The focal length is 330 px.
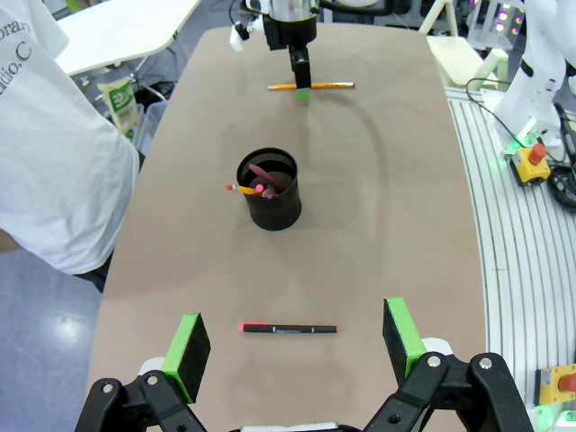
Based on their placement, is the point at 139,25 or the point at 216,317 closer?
the point at 216,317

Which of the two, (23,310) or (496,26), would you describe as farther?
(496,26)

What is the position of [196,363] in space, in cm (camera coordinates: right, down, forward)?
(-4.1, 6.1, 13.0)

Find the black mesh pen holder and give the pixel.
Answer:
(268,191)

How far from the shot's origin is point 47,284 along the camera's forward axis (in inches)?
59.47

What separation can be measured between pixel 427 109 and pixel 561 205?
17.52 inches

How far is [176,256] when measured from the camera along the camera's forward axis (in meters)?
0.50

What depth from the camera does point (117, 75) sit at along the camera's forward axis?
2.22m

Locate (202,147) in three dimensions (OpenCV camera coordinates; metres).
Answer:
(-0.165, -0.144, 0.592)

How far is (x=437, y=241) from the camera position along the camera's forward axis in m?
0.47

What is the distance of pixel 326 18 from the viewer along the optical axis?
7.545 feet

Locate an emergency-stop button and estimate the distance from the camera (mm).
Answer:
[533, 158], 593 mm

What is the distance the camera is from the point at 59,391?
1.24 m

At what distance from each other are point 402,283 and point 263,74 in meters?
0.52

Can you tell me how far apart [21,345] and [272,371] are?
1904 mm

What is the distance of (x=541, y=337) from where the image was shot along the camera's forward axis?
0.50 metres

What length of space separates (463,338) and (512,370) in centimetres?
22.6

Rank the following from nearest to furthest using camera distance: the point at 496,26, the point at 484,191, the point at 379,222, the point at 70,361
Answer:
the point at 379,222
the point at 484,191
the point at 70,361
the point at 496,26

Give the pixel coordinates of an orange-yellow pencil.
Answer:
(310,86)

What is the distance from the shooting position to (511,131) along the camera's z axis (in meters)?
0.69
